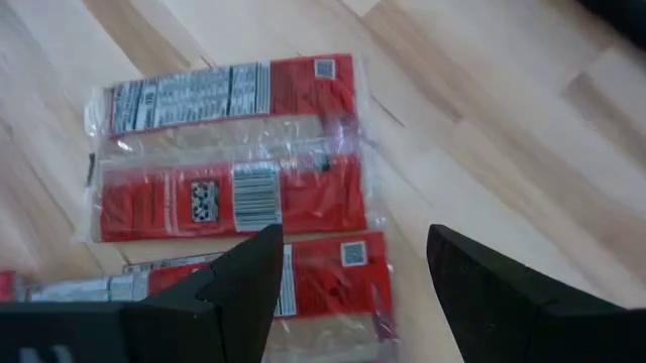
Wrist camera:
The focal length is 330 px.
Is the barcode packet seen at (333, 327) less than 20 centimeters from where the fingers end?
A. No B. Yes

B.

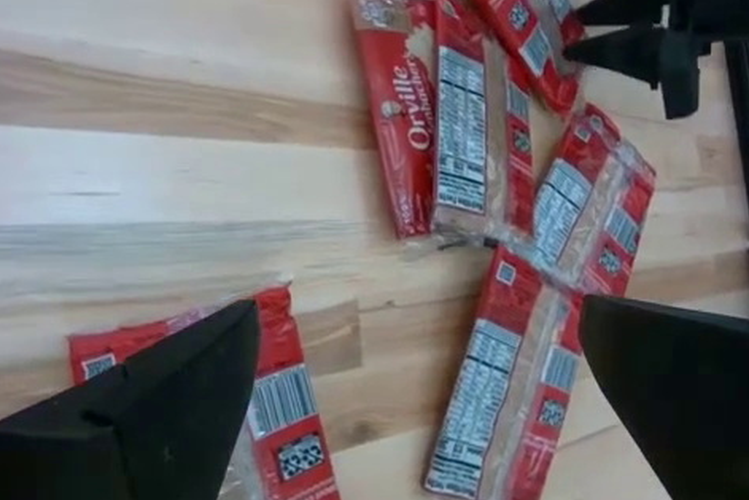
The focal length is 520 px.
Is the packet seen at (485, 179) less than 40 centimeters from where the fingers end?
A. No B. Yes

B.

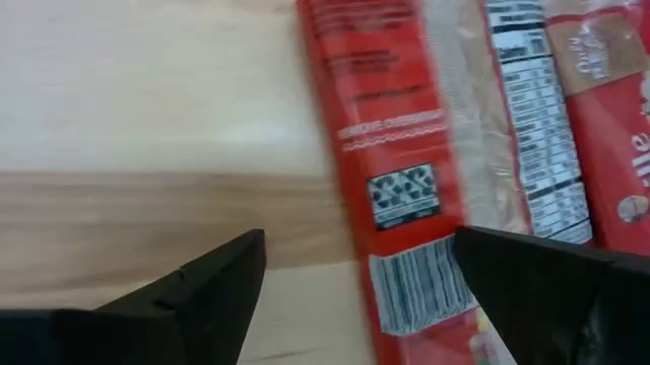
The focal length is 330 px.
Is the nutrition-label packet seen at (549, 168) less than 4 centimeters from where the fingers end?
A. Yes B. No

B.

